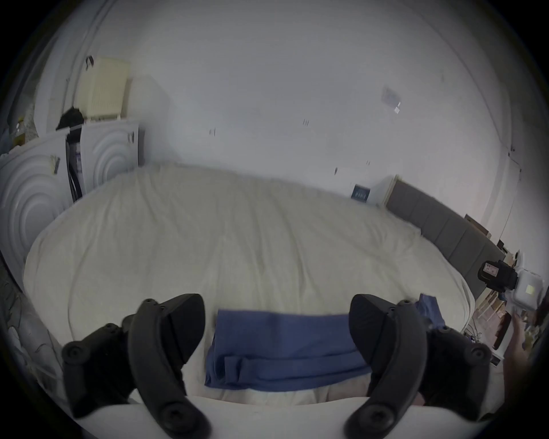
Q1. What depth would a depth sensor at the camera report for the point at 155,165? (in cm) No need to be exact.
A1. about 87 cm

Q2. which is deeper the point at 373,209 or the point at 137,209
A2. the point at 373,209

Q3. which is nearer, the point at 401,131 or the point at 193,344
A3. the point at 193,344

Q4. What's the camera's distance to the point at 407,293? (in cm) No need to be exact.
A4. about 40 cm

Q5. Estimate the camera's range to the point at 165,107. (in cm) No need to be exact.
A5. about 87 cm

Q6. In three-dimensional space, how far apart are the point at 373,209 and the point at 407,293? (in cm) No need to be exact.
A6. about 88 cm

